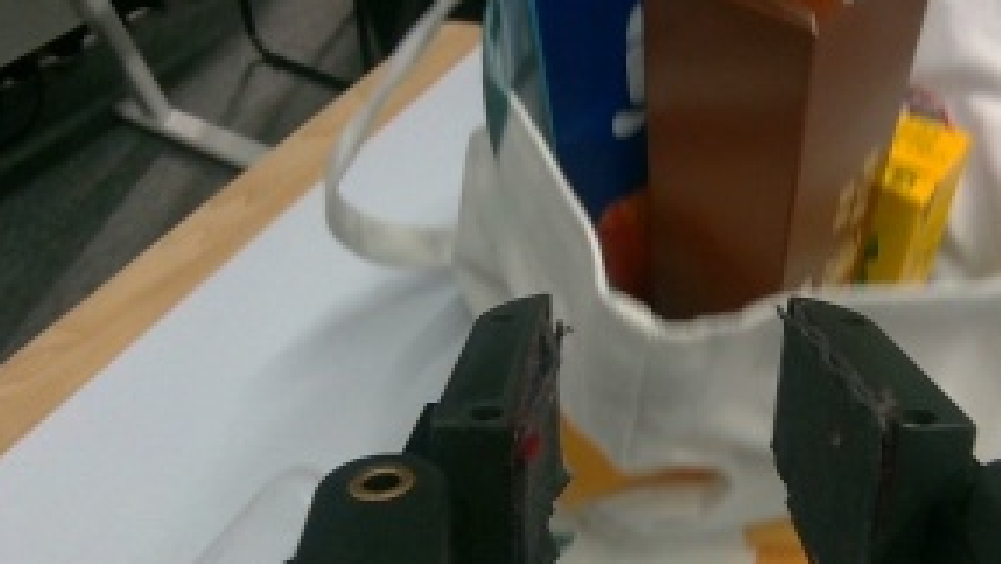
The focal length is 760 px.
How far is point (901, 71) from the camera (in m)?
0.213
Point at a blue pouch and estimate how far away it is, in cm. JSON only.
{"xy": [586, 36], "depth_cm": 20.0}
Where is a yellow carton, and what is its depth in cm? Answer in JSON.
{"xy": [908, 194], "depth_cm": 24.2}
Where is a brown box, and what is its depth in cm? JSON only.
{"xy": [768, 89], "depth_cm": 18.4}
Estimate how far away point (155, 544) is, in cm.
29.9
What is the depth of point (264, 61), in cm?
180.8
